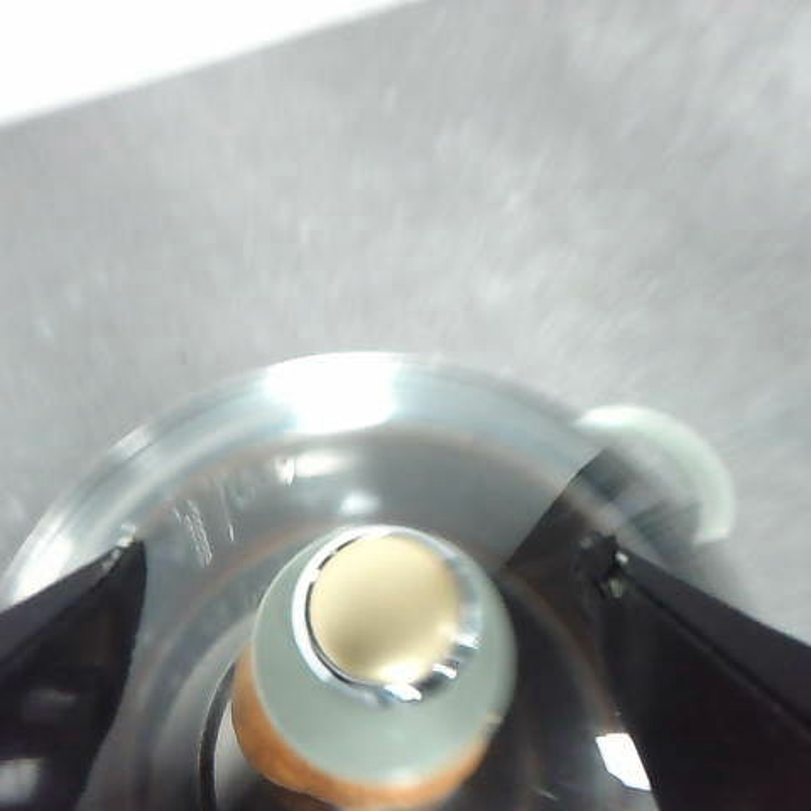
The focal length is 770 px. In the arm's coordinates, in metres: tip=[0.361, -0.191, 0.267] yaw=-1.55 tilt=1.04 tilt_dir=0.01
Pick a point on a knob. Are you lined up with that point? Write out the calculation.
Knob: pixel (387, 617)
Going straight down, the gripper lands at: (362, 694)
Error right in the image ≈ 0.006 m
Error up in the image ≈ 0.016 m
Image right, in the arm's axes = (cos(yaw), sin(yaw)) = (cos(-1.55), sin(-1.55)) = (0.021, -1.000)
Image up, in the arm's axes = (-sin(yaw), cos(yaw)) = (1.000, 0.021)
Move = error right * image right + error up * image up = 0.006 * (0.021, -1.000) + 0.016 * (1.000, 0.021) = (0.016, -0.006) m
Goal = tip + move = (0.361, -0.191) + (0.016, -0.006) = (0.377, -0.197) m
Length of the move = sqrt(0.016^2 + (-0.006)^2) = 0.017 m
Lined up (within 0.02 m)? 0.017 < 0.02, so yes
